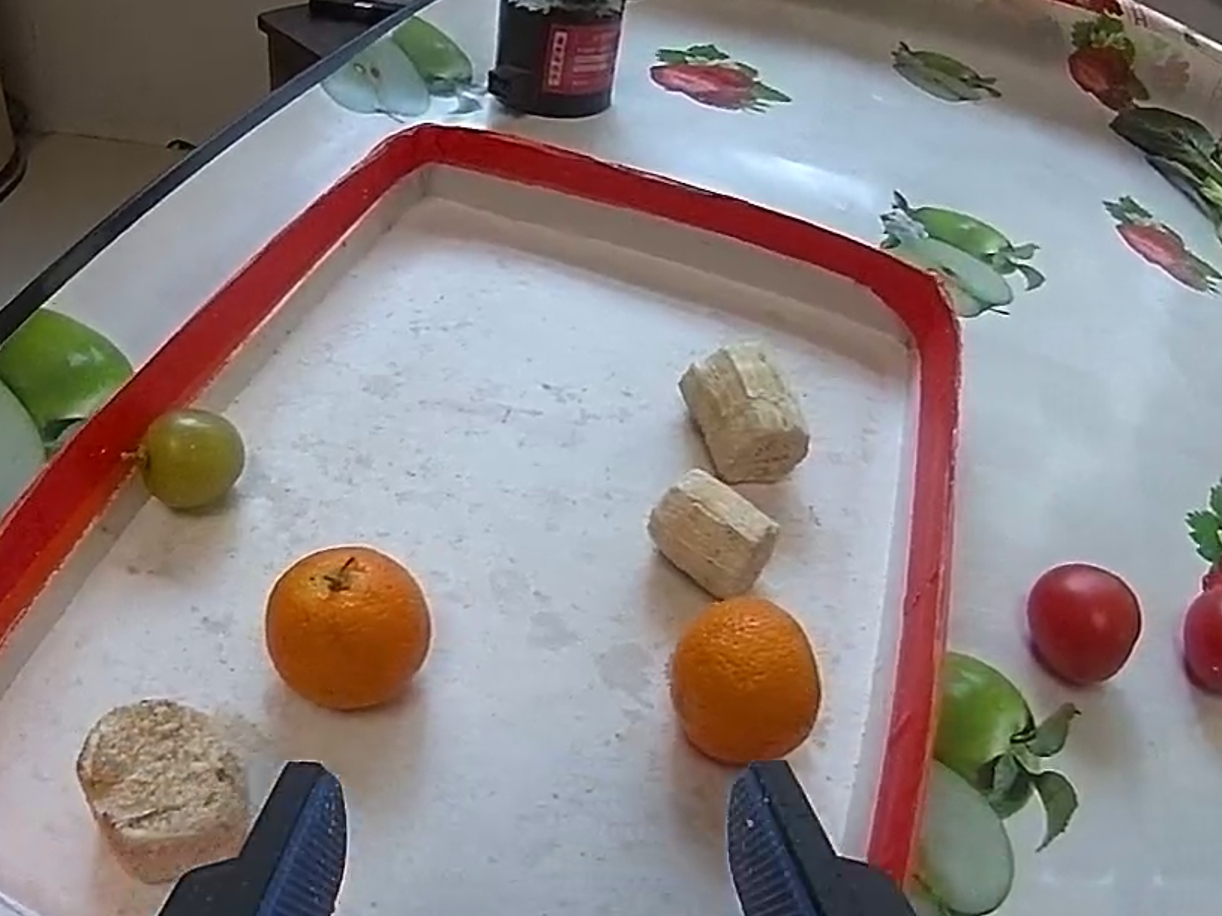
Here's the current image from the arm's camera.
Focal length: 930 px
Query: Depth relative to the camera, the red label vs the red tomato seen at column 1084, row 612: closer or farther?
Result: farther
Query: Is the orange seen at column 342, row 612 thinner than 20 mm across?
Result: No
Query: Which vertical direction in the frame gets the orange seen at column 342, row 612 over to the red label?
Result: up
